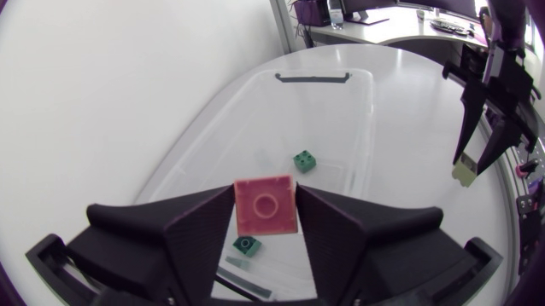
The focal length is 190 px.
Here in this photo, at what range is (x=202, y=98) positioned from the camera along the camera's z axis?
64.7cm

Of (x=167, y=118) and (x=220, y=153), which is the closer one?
(x=220, y=153)

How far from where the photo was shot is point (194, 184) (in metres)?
0.215

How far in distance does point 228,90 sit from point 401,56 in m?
0.712

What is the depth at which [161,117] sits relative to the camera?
1.633 feet

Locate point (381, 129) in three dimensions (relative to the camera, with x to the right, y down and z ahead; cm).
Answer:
(24.1, -4.7, 37.8)

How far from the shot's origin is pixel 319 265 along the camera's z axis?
7.0 centimetres

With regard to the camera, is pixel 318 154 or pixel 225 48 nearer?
pixel 318 154

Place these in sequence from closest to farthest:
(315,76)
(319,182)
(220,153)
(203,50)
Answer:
(220,153) → (315,76) → (319,182) → (203,50)

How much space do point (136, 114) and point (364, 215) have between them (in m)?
0.543

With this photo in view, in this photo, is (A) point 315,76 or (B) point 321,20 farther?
(B) point 321,20

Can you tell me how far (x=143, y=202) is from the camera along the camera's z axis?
1.352 feet

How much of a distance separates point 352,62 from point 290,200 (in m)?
0.694

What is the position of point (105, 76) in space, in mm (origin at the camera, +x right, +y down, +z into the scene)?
(-397, -174, 304)

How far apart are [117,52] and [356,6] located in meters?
1.252

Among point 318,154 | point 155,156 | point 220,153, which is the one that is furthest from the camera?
point 155,156

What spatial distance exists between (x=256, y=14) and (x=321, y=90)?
3.029 feet

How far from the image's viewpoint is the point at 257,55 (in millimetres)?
952

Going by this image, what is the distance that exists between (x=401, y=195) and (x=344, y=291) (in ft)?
0.986

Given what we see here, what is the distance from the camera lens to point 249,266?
10.51 inches

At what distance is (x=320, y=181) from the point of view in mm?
341

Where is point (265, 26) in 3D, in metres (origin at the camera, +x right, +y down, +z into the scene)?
(-0.038, -0.770, 1.003)

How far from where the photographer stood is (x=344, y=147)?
0.375m
